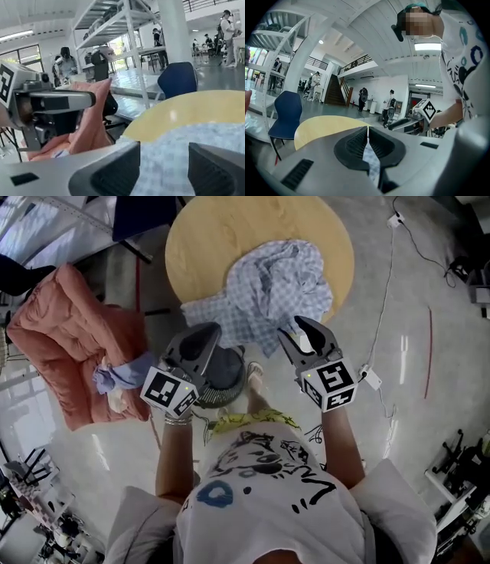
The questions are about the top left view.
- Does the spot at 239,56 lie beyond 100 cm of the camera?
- yes
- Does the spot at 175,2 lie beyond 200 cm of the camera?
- no
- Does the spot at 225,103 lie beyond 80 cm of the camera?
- no
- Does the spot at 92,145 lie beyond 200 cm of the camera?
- no
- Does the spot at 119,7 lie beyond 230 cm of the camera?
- no
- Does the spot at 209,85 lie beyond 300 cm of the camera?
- no
